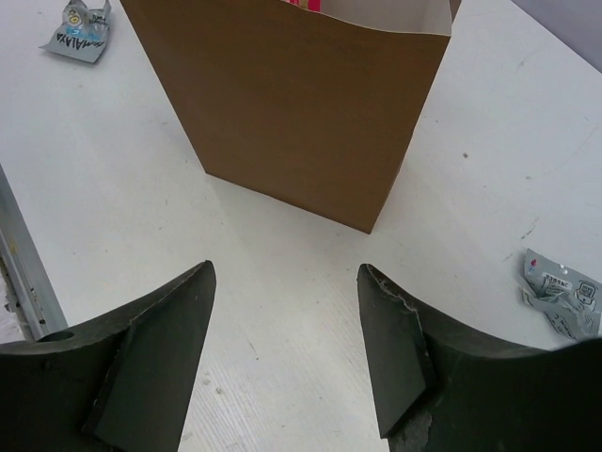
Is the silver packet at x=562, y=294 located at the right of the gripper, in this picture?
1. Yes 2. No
1.
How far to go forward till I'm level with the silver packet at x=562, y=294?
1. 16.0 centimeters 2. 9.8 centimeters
2.
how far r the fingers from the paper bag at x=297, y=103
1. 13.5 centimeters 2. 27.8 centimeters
1.
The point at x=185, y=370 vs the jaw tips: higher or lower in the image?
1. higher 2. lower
2.
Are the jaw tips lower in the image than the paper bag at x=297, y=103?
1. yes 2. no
1.
